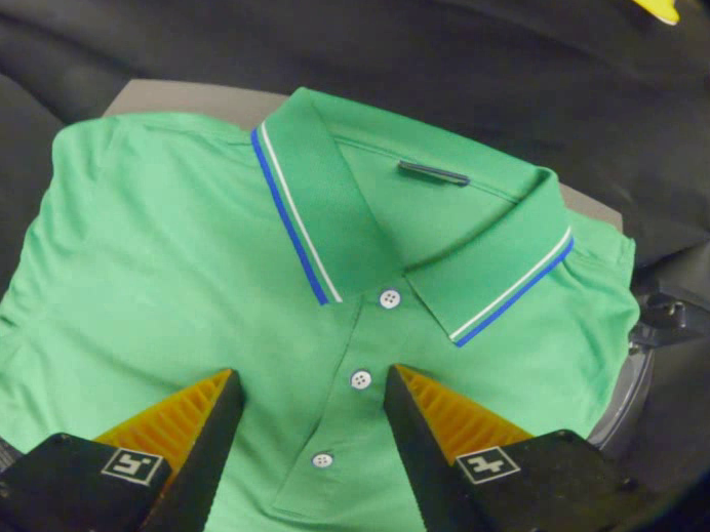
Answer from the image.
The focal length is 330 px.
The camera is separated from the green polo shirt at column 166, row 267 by 131 mm.
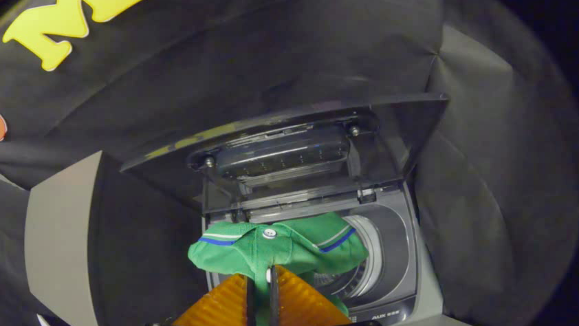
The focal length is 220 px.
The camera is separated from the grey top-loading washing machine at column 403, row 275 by 287 mm.
